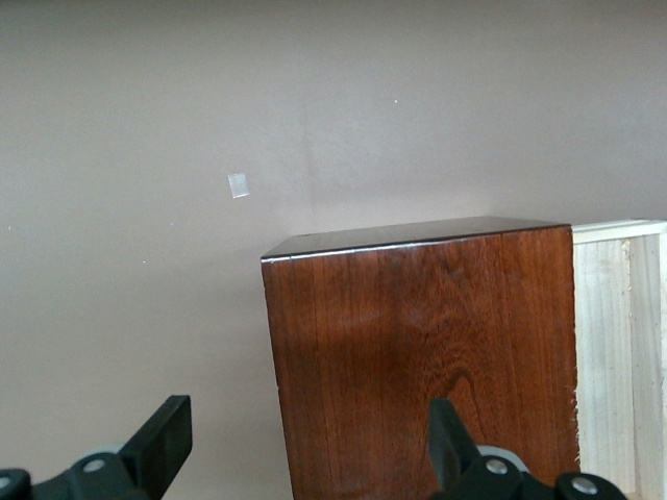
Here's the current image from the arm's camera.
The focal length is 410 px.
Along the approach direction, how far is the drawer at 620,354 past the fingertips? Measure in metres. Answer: 0.265
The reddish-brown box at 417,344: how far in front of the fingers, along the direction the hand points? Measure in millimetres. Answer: 172
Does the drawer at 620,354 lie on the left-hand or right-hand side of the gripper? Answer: right
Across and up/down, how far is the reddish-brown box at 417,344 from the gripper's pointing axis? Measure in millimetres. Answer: right: 77, then down: 28
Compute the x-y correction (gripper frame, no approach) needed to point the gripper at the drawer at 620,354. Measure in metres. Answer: right: 0.318, then down: 0.070
